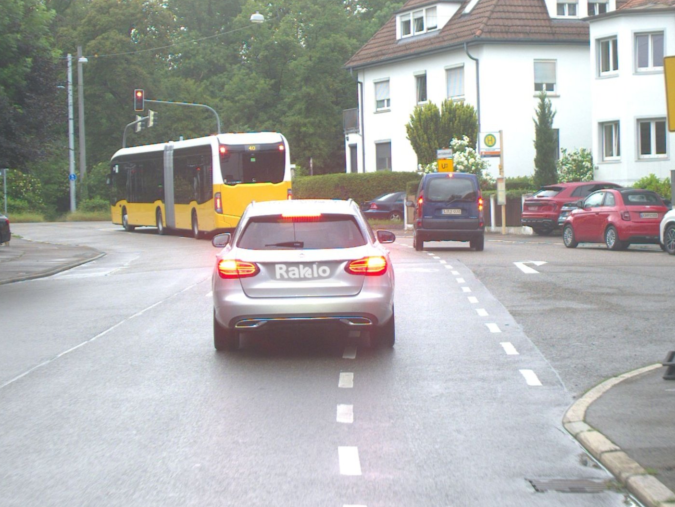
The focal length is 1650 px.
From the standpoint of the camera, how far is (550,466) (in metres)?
10.2

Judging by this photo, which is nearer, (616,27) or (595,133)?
(616,27)

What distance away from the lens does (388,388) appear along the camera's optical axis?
1360cm

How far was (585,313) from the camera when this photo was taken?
20.4 meters

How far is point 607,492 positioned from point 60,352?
28.5 feet

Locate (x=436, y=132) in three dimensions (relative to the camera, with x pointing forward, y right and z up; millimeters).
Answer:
(61401, 3698, 4474)

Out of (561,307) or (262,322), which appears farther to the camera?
(561,307)

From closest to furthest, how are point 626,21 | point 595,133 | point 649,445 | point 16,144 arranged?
point 649,445 < point 16,144 < point 626,21 < point 595,133

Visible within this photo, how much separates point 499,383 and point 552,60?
5613cm

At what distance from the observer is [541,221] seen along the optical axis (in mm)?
51457

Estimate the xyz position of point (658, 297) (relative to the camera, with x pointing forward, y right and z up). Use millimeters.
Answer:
(22675, 4407, -603)

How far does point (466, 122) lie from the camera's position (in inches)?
2423

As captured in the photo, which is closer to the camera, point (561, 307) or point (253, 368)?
point (253, 368)

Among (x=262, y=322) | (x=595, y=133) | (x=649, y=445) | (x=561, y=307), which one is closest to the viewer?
(x=649, y=445)

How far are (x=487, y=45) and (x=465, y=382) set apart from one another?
5435 centimetres

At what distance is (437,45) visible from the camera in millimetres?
72396

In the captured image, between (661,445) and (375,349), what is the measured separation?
186 inches

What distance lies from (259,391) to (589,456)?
4.37m

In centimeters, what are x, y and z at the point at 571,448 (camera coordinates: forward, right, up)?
(1080, 153, -126)

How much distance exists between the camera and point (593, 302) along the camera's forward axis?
22.0m

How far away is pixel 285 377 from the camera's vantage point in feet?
47.6

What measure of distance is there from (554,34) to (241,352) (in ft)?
182

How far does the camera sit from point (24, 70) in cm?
3657
